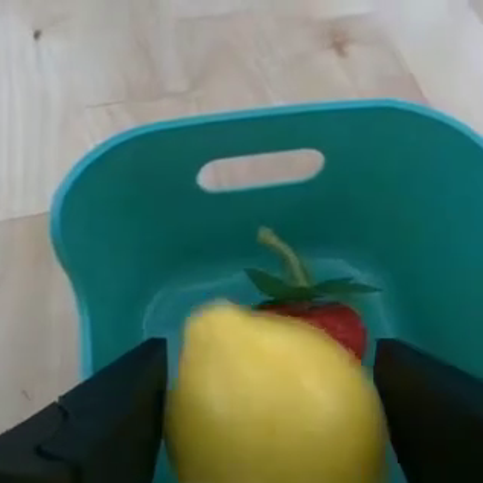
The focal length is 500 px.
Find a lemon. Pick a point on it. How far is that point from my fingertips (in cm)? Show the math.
Where the fingertips would meet: pixel (276, 366), depth ≈ 11.0 cm
Lemon: pixel (276, 427), depth ≈ 8.4 cm
Ahead = object depth − fingertip depth = 8.4 − 11.0 = -2.6 cm
Right of the fingertips ≈ -0.2 cm
Down from the fingertips ≈ 0.6 cm
Distance = √(ahead² + right² + down²) = √((-2.6)² + (-0.2)² + 0.6²) = 2.7 cm
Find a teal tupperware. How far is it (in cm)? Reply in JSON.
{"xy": [412, 218], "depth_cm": 13.8}
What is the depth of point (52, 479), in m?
0.053
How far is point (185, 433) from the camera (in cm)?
9.0
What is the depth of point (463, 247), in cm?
12.8
